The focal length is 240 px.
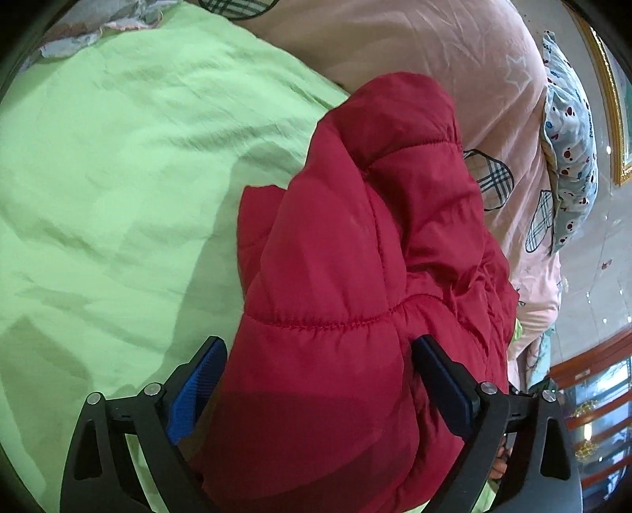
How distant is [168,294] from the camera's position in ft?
0.375

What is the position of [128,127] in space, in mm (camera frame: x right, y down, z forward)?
(-129, -92, 109)

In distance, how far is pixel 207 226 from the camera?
0.138 metres

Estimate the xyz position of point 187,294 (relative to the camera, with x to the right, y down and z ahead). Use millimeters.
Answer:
(-72, 16, 121)

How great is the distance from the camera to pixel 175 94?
0.448 ft

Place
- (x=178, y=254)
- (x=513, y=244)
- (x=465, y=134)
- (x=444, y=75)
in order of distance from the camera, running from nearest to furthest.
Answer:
(x=178, y=254)
(x=444, y=75)
(x=465, y=134)
(x=513, y=244)

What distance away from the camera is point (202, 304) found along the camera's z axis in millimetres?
125

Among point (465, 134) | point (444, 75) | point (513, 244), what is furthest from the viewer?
point (513, 244)

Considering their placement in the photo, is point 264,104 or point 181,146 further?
point 264,104

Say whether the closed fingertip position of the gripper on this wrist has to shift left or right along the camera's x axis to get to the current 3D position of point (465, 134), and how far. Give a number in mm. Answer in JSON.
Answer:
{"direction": "right", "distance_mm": 231}

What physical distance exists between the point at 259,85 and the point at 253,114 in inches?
1.80

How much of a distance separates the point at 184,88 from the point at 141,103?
1.66 inches

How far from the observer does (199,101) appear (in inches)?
5.90

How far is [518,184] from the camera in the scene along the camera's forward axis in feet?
1.186

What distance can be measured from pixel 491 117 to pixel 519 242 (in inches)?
15.16

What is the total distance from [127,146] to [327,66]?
0.853 ft

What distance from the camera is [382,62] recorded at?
0.218 m

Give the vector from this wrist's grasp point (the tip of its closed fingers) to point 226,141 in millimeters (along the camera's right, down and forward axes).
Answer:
(-69, -127, 30)

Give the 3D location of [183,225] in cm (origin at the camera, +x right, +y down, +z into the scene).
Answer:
(-7.9, -2.3, 12.8)

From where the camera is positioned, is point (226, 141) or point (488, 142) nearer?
point (226, 141)

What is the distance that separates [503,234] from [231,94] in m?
0.587

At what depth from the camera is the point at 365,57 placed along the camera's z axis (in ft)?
0.719

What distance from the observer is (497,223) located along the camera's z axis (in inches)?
16.80

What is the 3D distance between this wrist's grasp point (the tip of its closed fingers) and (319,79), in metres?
0.290

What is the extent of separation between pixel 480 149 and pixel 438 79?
16.1 centimetres

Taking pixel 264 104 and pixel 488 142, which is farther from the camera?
pixel 488 142
